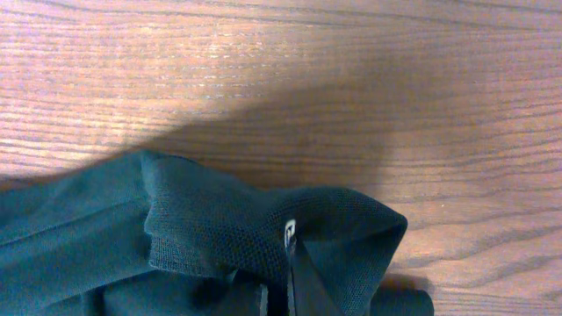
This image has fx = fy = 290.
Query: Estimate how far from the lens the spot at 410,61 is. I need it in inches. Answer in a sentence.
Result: The spot at 410,61 appears at a camera distance of 8.3 inches.
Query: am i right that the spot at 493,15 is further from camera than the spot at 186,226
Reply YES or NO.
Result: YES
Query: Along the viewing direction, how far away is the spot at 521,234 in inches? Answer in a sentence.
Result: In this image, the depth of the spot at 521,234 is roughly 7.9 inches.
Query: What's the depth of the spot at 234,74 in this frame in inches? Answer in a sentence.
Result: The scene depth at the spot at 234,74 is 8.7 inches.
